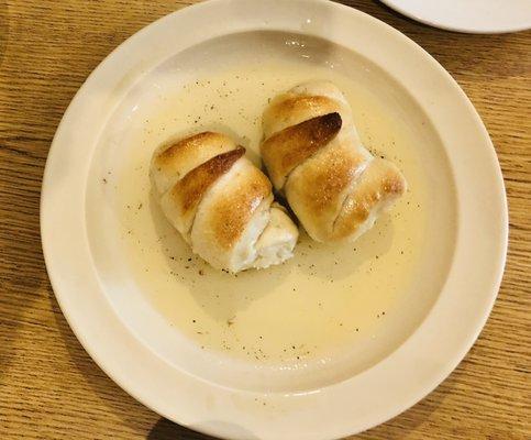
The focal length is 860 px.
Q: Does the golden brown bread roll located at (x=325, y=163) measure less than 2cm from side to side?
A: no
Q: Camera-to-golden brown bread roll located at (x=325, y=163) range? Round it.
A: 41cm
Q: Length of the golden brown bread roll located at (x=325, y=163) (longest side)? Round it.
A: 8cm
